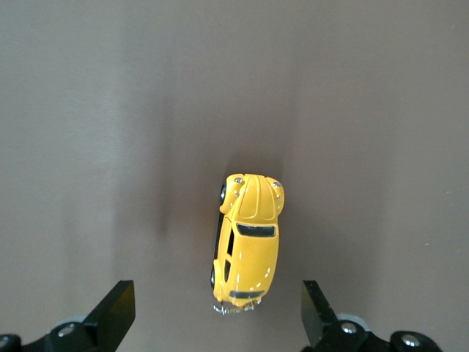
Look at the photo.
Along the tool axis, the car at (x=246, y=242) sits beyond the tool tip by 3.7 cm.
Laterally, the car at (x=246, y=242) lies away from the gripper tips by 1.7 cm right.
